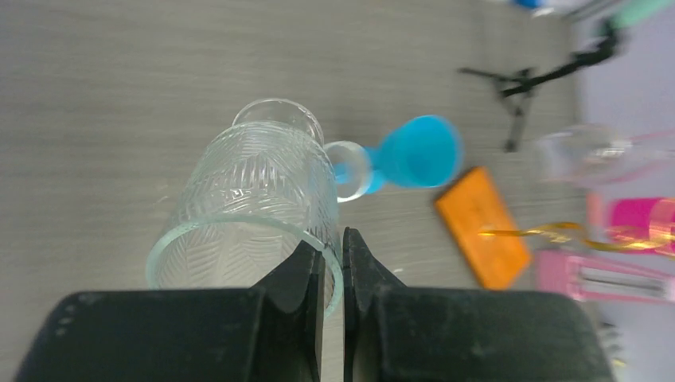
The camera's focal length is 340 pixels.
- the spot at (556,87) camera range: 29.6 inches
- the spot at (483,111) depth (from camera): 25.9 inches
- the spot at (416,153) depth (from camera): 18.2 inches
